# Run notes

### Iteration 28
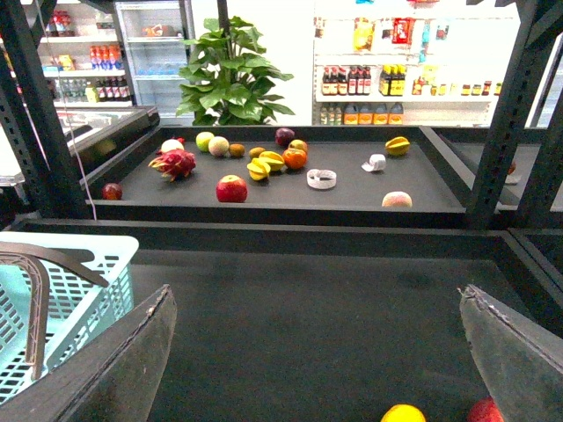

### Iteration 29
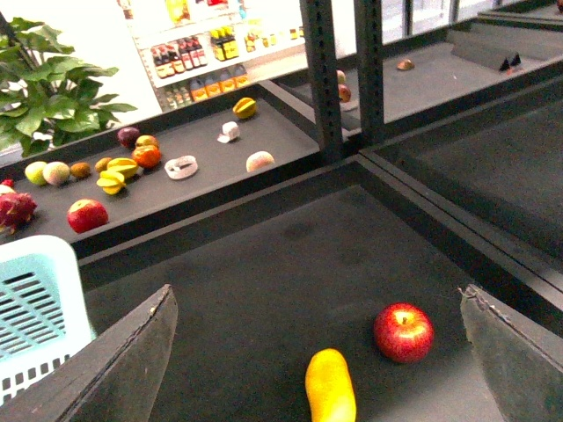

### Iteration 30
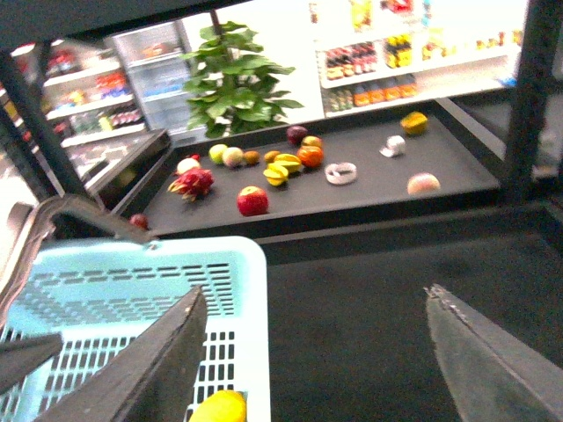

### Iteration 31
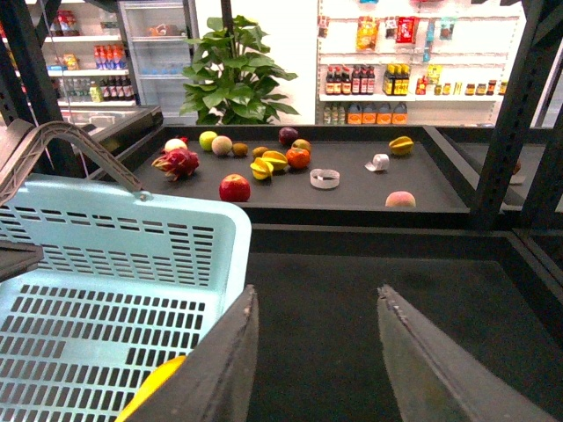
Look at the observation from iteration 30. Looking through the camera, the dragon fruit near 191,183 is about 46 inches away.
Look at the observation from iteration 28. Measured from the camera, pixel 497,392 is 3 inches away.
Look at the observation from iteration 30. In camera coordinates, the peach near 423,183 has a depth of 37 inches.
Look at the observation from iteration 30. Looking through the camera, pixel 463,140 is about 46 inches away.
